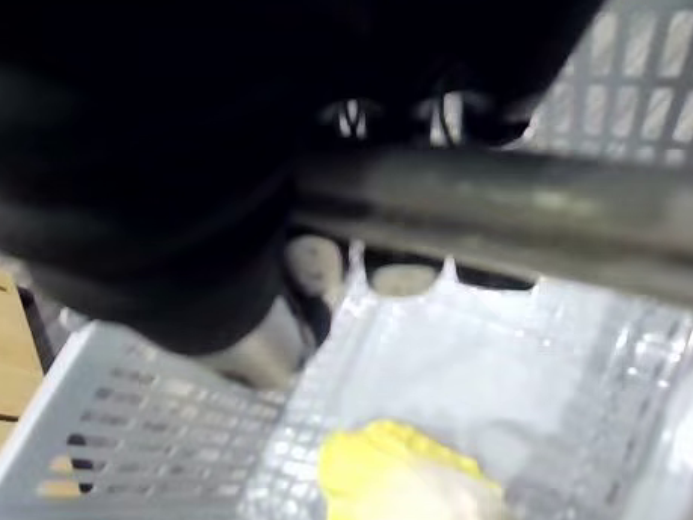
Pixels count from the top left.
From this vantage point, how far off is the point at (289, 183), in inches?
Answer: 2.6 in.
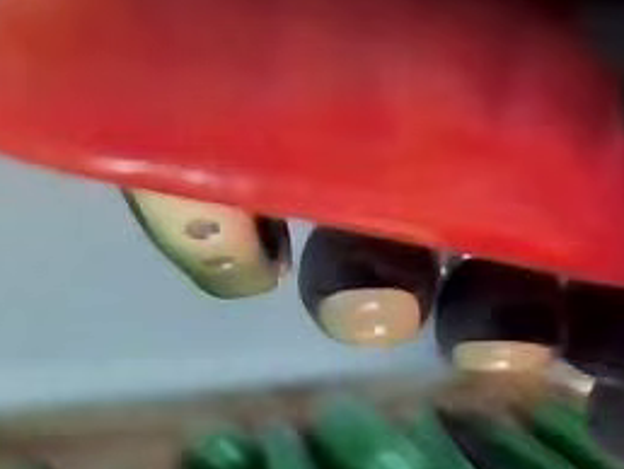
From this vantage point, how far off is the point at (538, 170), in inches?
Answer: 2.7 in.
